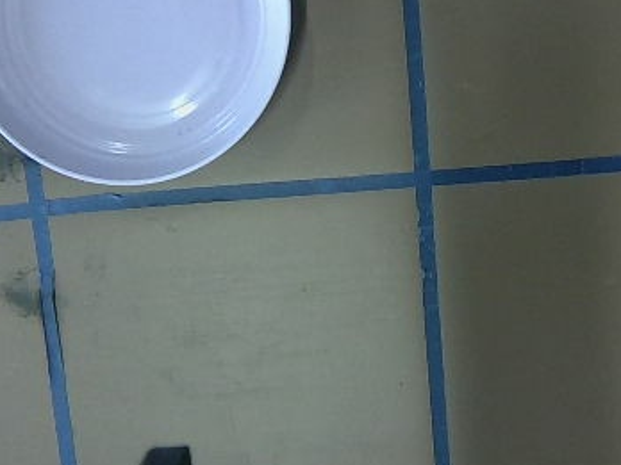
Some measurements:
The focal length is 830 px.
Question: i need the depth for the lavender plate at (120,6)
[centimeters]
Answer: Close to 49.7 cm.

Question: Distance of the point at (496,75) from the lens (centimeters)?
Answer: Maybe 48.5 cm.

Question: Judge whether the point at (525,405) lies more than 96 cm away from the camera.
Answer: No

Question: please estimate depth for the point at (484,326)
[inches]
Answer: Estimated at 20.3 in.

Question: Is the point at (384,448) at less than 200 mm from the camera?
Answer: No

